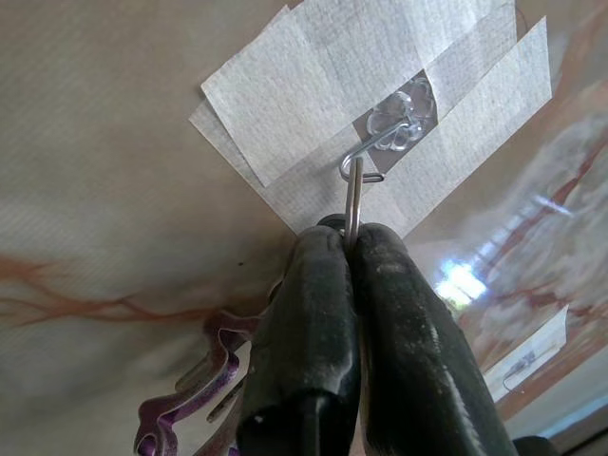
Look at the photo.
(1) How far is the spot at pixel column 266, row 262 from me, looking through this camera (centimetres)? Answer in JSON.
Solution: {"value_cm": 11.6}
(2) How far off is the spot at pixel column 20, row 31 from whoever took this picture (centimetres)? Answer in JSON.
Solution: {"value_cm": 6.7}
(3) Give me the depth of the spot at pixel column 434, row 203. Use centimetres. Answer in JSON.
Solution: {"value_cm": 13.4}
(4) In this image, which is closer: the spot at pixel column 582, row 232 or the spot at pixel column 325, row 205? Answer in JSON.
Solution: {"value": "spot at pixel column 325, row 205"}
